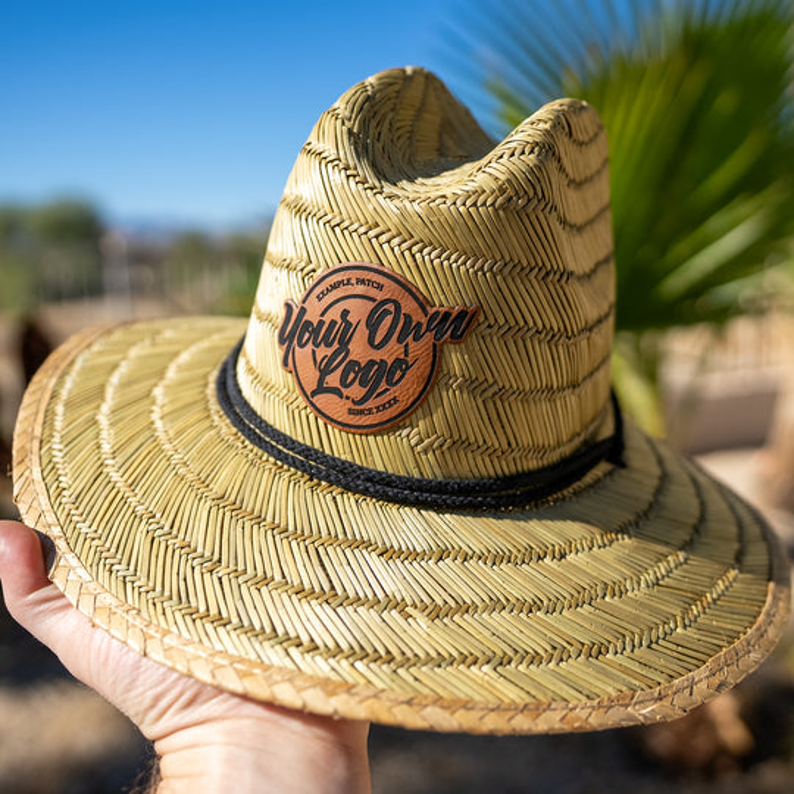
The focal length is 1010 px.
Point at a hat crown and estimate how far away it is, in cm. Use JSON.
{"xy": [452, 260], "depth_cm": 40.8}
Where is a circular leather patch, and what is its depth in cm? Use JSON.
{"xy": [366, 344], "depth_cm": 41.4}
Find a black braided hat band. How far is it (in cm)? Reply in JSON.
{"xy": [413, 484], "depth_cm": 42.5}
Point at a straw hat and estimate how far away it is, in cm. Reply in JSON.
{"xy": [403, 452], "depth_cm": 42.6}
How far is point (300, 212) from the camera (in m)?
0.43
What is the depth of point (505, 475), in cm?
43.9
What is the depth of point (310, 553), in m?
0.41
